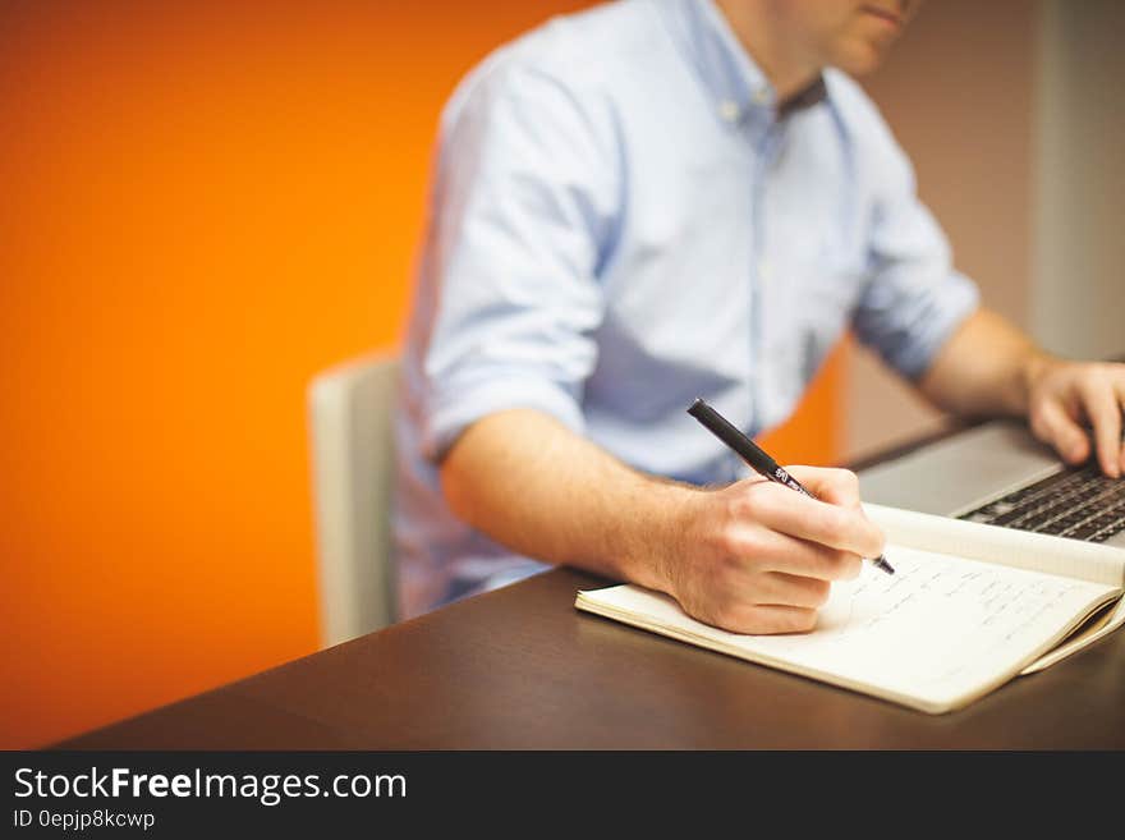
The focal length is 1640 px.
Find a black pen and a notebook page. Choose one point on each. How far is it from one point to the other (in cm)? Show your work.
Black pen: pixel (757, 458), depth ≈ 71.0 cm
Notebook page: pixel (900, 627), depth ≈ 68.7 cm
Difference in the image plane ≈ 9.0 cm
Depth difference = 71.0 - 68.7 = 2.3 cm
Total distance = √(difference in the image plane² + depth difference²) = √(9.0² + 2.3²) = 9.3 cm
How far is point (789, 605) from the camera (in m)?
0.684
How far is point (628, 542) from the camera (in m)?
0.749
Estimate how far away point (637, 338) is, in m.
1.065
